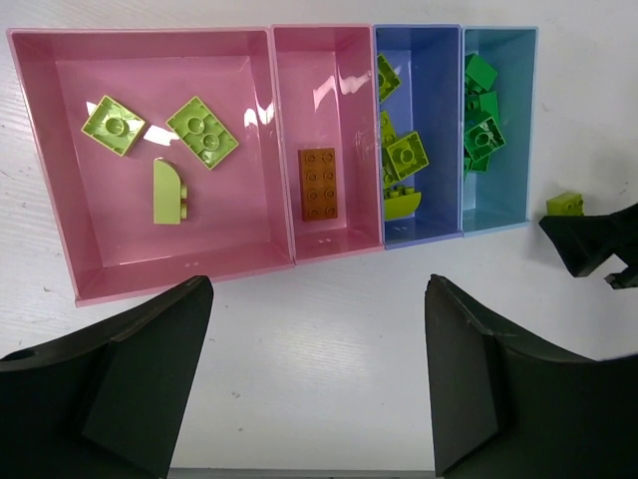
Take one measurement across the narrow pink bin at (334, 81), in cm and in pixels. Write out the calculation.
Physical size ≈ 16.5 cm
Edge pixels: (321, 25), (342, 254)
Apparent size = √((342 − 321)² + (254 − 25)²) = 230 px
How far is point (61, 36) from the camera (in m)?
0.230
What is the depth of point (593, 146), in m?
0.455
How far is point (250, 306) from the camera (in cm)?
36.8
